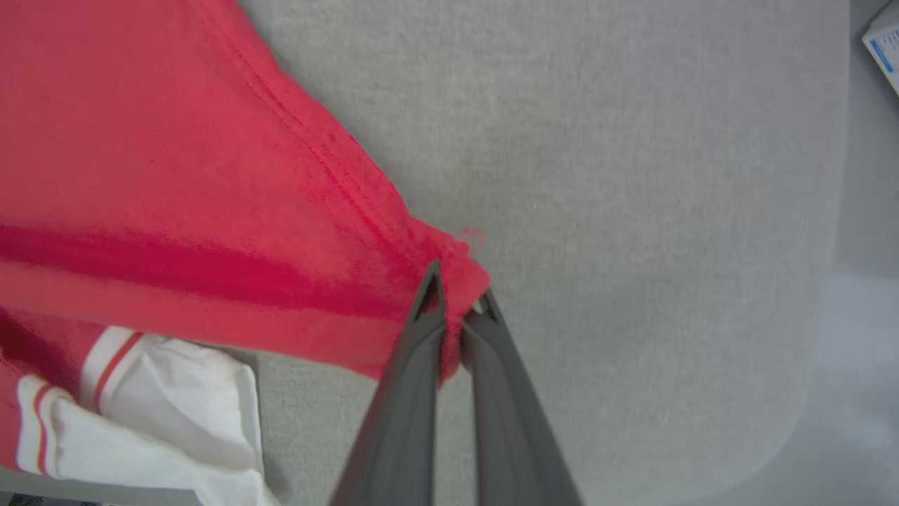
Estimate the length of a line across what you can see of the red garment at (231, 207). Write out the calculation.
True size: about 13.7 cm
Edges: (206, 341), (263, 44)
Apparent size = sqrt((263 - 206)^2 + (341 - 44)^2) = 302 px
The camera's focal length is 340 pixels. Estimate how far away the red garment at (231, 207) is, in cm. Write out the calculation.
Depth = focal length * true size / apparent size = 340 * 13.7 / 302 = 15.4 cm
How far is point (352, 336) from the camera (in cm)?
16.6
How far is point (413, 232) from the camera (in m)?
0.16
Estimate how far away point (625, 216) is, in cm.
17.2
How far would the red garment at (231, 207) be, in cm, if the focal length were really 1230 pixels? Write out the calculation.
Depth = focal length * true size / apparent size = 1230 * 13.7 / 302 = 55.8 cm
